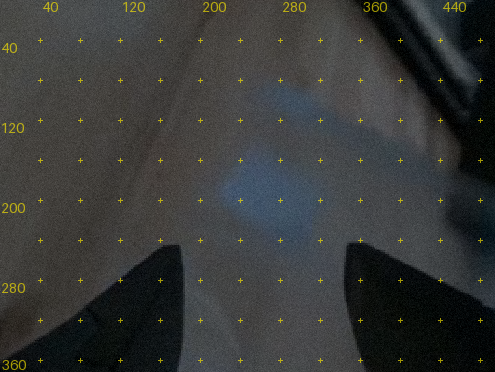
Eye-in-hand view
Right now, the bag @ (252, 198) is 208 mm from the gripper tips.
